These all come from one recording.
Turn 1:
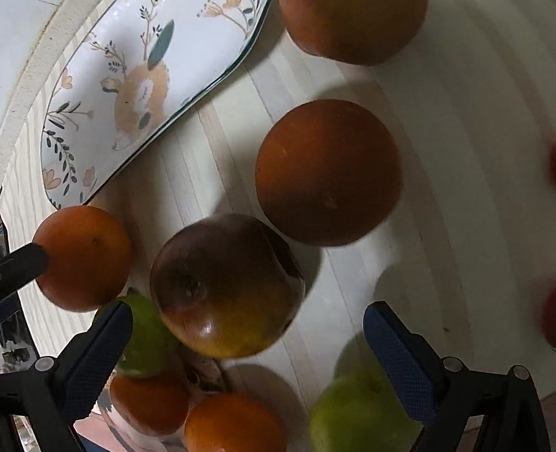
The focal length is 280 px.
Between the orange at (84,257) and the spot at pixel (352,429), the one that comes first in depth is the spot at pixel (352,429).
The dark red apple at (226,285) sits 9.9 centimeters from the camera.
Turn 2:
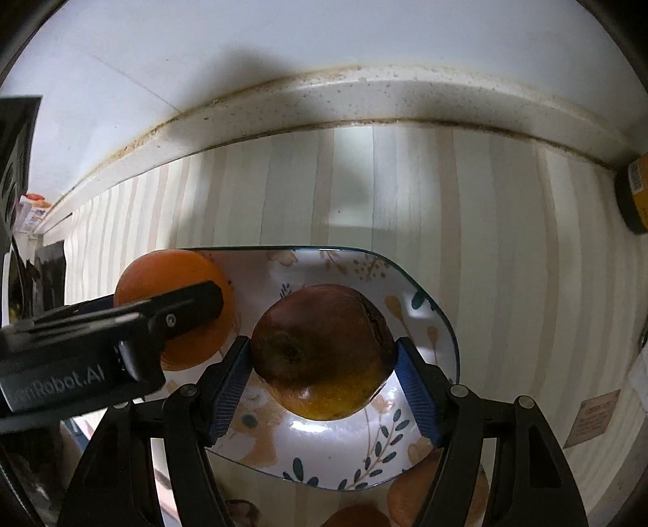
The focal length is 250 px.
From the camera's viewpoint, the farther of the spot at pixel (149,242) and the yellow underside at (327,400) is the spot at pixel (149,242).
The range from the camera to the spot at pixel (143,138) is 16.7 centimeters.
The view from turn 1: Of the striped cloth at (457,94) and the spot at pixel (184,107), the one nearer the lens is the striped cloth at (457,94).
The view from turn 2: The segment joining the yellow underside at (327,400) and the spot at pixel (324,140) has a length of 16.2 centimeters.
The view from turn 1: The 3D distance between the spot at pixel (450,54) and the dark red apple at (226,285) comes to 14.5 centimeters.
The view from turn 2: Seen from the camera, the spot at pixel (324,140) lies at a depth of 16.2 centimeters.
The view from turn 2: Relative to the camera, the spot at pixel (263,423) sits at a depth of 15.7 centimeters.
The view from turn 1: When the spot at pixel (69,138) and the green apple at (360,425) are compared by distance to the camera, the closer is the green apple at (360,425).
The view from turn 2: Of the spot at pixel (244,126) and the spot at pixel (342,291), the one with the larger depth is the spot at pixel (244,126).
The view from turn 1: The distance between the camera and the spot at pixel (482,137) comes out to 10.0 centimeters.
